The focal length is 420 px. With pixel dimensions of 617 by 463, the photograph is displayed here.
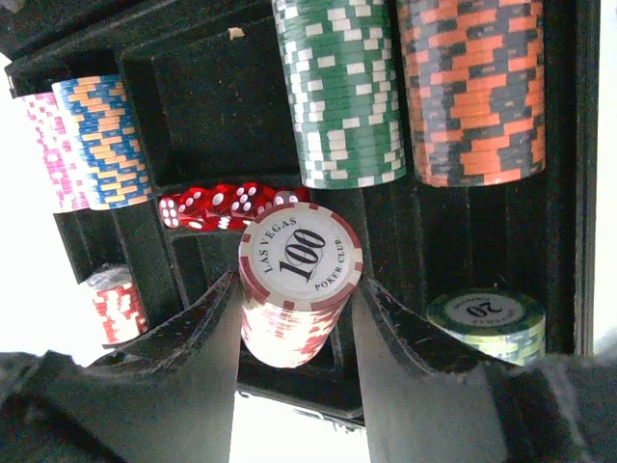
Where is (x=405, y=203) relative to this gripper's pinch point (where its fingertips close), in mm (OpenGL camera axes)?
(41, 29, -11)

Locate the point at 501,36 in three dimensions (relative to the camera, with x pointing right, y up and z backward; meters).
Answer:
(0.050, 0.051, -0.108)

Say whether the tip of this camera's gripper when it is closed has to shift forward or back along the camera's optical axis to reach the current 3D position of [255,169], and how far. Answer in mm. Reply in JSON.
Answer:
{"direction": "forward", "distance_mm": 56}

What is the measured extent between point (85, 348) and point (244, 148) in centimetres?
30.3

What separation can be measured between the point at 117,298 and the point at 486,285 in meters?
0.215

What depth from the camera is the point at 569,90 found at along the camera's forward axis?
0.118 meters

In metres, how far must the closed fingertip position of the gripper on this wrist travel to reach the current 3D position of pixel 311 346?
0.028

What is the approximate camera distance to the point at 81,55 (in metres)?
0.205

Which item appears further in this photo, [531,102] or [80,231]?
[80,231]

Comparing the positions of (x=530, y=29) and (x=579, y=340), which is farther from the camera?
(x=579, y=340)

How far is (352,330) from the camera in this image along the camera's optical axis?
191 millimetres

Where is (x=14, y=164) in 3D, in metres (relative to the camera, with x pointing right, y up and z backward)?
(-0.250, 0.057, -0.345)

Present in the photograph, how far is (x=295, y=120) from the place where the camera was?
0.147 meters

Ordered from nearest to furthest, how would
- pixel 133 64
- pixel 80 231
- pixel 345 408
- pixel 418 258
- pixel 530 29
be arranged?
pixel 530 29 < pixel 418 258 < pixel 345 408 < pixel 133 64 < pixel 80 231

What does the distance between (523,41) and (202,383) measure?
0.380 feet

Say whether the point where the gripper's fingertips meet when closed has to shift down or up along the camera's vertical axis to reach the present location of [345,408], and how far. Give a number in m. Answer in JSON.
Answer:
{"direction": "down", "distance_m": 0.061}

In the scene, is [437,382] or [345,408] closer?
[437,382]

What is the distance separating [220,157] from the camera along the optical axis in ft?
0.712

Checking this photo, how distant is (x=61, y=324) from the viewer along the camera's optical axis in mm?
403

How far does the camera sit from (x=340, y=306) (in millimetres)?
137

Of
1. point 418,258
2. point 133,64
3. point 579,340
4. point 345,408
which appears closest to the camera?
point 579,340

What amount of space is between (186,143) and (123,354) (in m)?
0.166

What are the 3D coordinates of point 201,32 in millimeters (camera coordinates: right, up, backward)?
(-49, 91, -189)

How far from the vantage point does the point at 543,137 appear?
4.79 inches

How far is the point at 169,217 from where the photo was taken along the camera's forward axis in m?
0.221

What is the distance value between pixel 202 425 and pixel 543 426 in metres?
0.069
